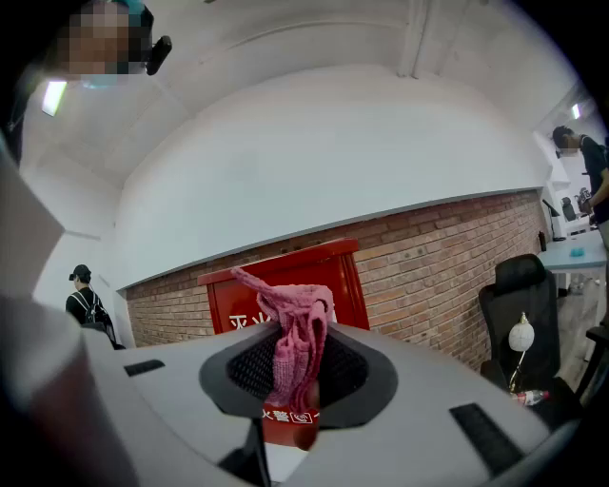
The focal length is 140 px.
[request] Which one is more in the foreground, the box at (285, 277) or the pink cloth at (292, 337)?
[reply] the pink cloth
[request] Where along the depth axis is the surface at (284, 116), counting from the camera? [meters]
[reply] 0.781 metres
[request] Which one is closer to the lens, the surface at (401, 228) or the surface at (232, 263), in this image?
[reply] the surface at (401, 228)
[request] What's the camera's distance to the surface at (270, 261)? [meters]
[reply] 0.253 metres
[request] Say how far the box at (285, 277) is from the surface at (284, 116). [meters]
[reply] 1.114 metres
